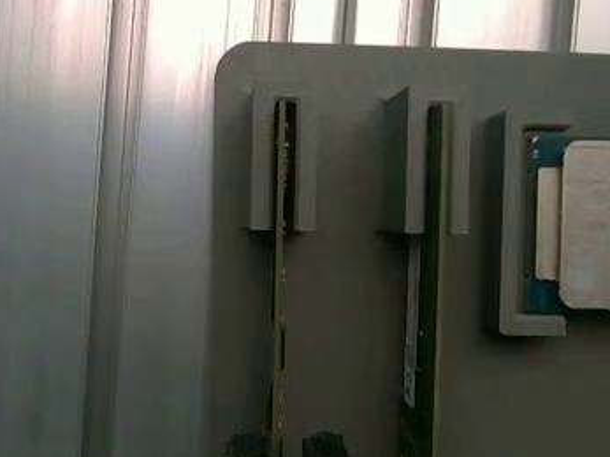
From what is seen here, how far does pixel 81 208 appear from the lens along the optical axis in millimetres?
184

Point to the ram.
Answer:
(282, 243)

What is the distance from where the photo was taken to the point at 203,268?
0.187 meters

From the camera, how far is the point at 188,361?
186 millimetres

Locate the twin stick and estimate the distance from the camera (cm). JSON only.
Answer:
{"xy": [428, 262], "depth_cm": 16.7}

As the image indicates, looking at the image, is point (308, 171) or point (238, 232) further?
point (238, 232)

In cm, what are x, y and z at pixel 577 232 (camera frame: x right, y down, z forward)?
(6.8, 0.1, 18.0)

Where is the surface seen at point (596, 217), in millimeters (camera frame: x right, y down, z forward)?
(73, -3, 180)

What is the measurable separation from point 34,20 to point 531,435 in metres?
0.176

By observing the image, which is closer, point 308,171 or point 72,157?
point 308,171

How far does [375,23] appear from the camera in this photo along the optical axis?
0.635 feet

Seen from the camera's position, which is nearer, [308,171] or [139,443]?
[308,171]

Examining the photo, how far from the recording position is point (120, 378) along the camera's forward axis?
18.5 centimetres

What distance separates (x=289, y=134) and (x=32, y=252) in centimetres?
7.8

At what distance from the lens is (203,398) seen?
18.7 cm

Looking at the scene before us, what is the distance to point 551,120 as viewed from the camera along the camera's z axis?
7.16 inches

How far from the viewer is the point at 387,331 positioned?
18.7 cm

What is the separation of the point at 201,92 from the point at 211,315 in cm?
6.0

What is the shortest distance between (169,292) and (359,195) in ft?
0.188
